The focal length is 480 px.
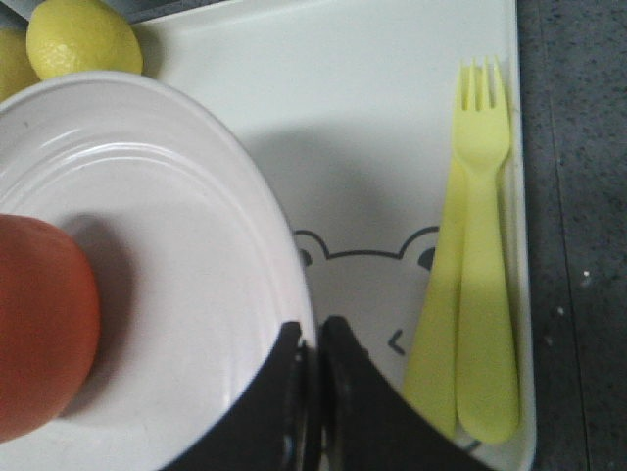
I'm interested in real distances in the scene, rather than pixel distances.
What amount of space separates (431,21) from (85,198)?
0.19m

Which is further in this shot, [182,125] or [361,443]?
[182,125]

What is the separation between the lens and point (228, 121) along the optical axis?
28.8 cm

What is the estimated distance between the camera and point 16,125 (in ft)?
0.56

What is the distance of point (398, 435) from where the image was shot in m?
0.07

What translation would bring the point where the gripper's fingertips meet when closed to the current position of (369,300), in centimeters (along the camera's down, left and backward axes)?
(0.2, -2.4, -10.0)

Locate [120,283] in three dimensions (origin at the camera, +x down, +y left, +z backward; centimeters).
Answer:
(2.0, 6.4, -16.3)

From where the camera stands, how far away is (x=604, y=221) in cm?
19.4

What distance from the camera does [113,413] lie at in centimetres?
15.6

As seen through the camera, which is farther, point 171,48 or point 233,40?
point 171,48

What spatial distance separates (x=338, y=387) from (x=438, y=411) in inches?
4.59

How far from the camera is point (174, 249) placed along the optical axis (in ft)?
0.52

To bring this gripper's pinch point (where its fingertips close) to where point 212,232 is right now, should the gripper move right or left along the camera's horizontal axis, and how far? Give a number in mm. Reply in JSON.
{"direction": "left", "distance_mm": 34}

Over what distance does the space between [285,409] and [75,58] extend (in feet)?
0.90

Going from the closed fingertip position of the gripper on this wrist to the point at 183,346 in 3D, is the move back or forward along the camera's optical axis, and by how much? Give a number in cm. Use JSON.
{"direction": "forward", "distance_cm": 3.5}

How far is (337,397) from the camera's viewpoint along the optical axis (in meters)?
0.08

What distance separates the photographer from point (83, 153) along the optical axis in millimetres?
176

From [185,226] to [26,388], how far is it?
62 millimetres

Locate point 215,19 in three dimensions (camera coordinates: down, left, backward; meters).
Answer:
(-0.134, 0.063, -0.318)

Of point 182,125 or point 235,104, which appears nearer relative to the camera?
point 182,125

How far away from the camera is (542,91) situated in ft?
0.73

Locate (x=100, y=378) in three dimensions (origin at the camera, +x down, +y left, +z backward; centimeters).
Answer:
(5.1, 6.9, -16.0)

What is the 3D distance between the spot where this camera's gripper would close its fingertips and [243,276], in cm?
4.2

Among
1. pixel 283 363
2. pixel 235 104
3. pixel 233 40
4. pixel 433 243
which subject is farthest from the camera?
pixel 233 40

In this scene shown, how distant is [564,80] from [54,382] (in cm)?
23.3

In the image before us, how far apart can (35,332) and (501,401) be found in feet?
0.50

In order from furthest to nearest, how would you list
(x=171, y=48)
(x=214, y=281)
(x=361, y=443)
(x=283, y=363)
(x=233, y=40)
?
1. (x=171, y=48)
2. (x=233, y=40)
3. (x=214, y=281)
4. (x=283, y=363)
5. (x=361, y=443)
